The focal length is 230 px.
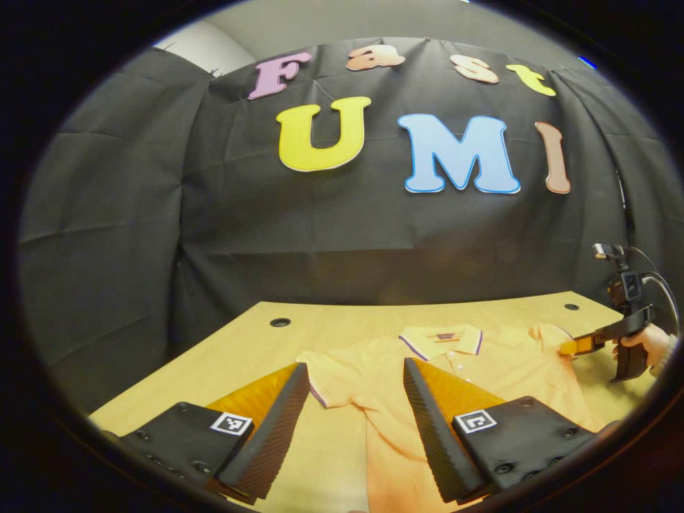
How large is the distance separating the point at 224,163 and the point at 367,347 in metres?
0.927

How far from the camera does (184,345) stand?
88.4 cm

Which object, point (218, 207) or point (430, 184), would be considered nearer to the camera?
point (430, 184)

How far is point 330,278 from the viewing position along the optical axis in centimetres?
74.9

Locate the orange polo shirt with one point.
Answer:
(442, 363)

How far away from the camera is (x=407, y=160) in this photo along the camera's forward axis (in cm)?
66.7

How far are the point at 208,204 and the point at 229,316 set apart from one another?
54.5cm

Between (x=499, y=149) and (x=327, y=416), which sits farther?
(x=499, y=149)

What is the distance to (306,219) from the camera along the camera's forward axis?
754mm

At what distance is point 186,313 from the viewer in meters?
0.910

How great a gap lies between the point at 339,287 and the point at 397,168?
48.7 centimetres

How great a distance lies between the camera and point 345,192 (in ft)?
2.374

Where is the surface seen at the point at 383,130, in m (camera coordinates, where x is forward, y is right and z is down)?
(0.676, 0.137, -0.502)

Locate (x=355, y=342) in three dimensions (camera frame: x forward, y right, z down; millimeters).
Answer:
(478, 29, 219)

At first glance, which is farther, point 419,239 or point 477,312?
point 419,239

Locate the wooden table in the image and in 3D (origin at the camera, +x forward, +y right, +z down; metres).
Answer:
(242,349), at (0.444, -0.230, 0.237)

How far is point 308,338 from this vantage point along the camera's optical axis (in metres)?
0.501

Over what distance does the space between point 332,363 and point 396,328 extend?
20.6 cm

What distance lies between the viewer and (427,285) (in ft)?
2.217
